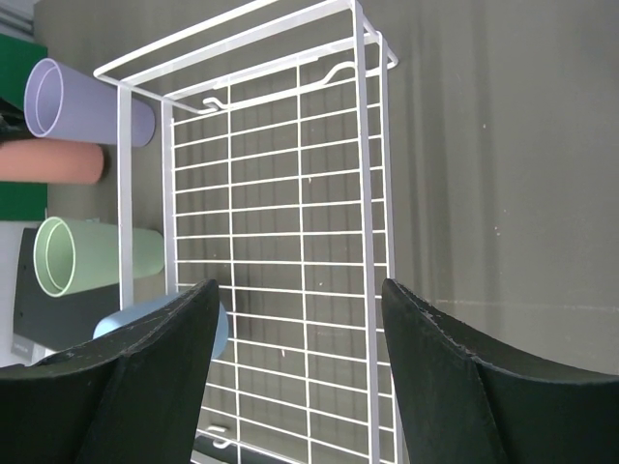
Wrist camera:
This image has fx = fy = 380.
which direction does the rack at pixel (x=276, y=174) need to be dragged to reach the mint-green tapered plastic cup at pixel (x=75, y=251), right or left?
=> Left
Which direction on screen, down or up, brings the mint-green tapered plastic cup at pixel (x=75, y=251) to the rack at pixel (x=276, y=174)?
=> Up
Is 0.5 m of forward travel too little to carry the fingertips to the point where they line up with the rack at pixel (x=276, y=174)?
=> No
